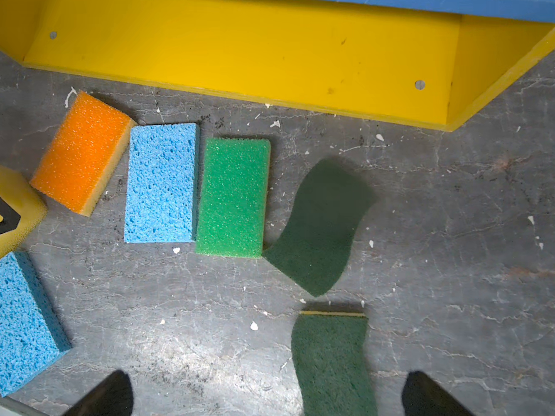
> Which direction along each gripper axis, and how far, to get the fingertips on the bright green sponge seen at (235, 158)? Roughly is fine.
Left: 3 cm, up: 1 cm, forward: 22 cm
> Am I, at my fingertips, closer than 8 cm to the wavy dark green sponge seen at (340, 412)? Reply YES or NO.
NO
> Where does the orange sponge seen at (91, 139) sit laterally compared with the fingertips? Roughly is fine.
Left: 19 cm
> Compared with the jaws, is the light blue sponge seen at (11, 315) on the left or the right?
Left
> How much further along its pointing direction must the tool tip go to reach the level of the orange sponge seen at (91, 139)? Roughly is fine.
26 cm
> how far is the light blue sponge seen at (11, 315) in front of gripper along the direction its pointing
Roughly is fine.
17 cm
